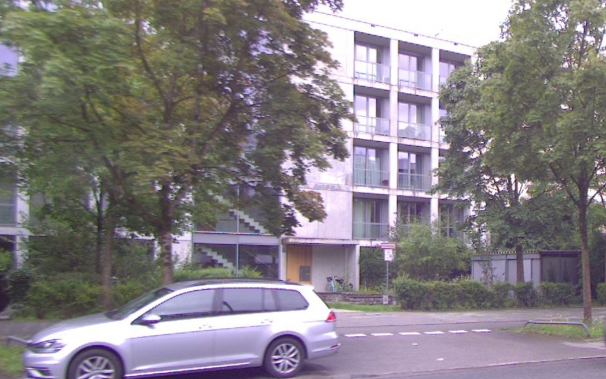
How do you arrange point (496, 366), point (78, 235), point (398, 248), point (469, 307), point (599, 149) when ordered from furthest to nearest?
point (398, 248), point (78, 235), point (469, 307), point (599, 149), point (496, 366)

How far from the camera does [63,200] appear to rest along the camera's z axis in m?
25.3

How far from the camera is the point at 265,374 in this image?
9.78m

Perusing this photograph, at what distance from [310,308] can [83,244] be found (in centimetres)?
1900

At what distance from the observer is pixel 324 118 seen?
1254cm

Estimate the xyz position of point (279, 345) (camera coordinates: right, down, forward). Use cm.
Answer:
(-37, 234, 991)

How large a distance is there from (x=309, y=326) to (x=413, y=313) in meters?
9.06

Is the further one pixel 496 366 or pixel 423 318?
pixel 423 318

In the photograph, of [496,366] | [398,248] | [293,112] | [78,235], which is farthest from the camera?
[398,248]

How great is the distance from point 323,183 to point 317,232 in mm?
2723

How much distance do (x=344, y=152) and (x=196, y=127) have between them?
114 inches

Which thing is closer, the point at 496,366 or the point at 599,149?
the point at 496,366

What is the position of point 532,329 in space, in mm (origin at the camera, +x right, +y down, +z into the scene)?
(5737, 3355, 14915)

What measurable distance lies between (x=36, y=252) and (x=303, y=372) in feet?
64.8

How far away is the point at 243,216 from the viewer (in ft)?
117

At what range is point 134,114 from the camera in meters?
12.9

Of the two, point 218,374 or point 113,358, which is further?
point 218,374

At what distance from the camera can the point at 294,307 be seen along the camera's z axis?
33.5ft

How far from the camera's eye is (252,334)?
9693 millimetres

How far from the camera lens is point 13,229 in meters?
31.9

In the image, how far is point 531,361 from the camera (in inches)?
412

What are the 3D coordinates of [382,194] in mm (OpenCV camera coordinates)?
(4981, 294, 39245)

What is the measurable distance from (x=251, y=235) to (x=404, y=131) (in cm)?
1146
